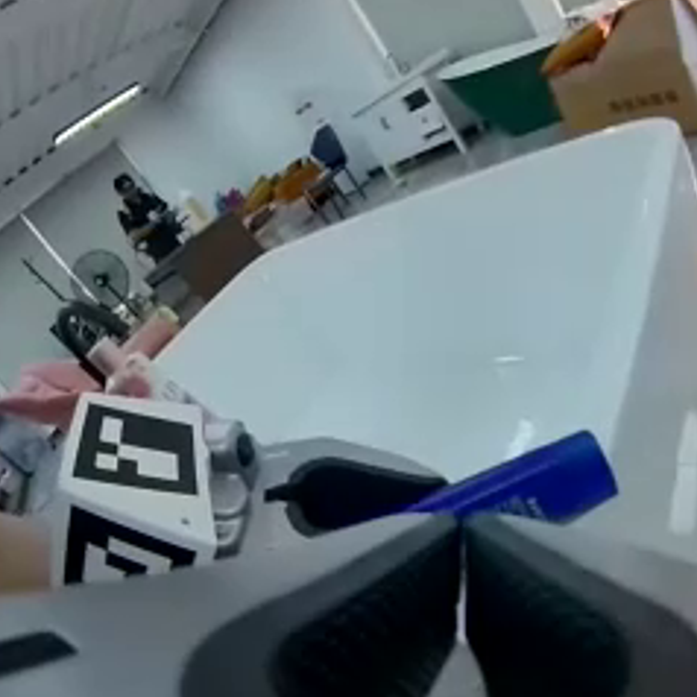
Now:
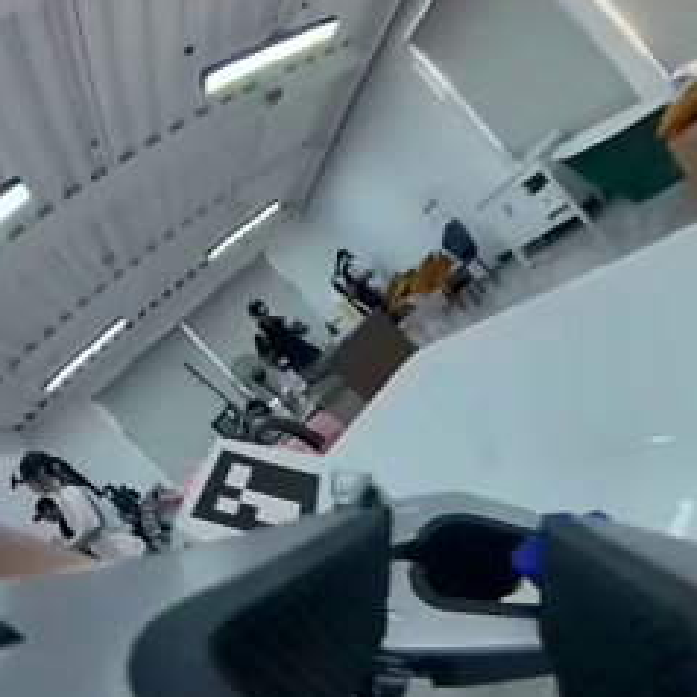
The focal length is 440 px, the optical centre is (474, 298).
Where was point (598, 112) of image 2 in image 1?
[491, 39]
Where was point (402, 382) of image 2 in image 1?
[241, 286]
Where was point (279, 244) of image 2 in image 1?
[135, 132]
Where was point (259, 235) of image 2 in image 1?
[113, 121]
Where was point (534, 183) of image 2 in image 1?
[414, 99]
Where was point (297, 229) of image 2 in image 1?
[156, 118]
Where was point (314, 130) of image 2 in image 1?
[189, 10]
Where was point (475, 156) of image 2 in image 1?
[358, 62]
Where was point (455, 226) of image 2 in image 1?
[327, 133]
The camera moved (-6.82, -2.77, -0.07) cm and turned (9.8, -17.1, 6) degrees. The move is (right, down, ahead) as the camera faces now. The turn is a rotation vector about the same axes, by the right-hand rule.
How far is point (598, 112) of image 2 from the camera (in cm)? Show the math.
In image 1: (491, 39)
Lens distortion: too large to triangulate
Estimated depth: about 354.6 cm
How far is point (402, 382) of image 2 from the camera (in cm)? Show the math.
In image 1: (241, 286)
Lens distortion: too large to triangulate
Estimated depth: about 156.0 cm
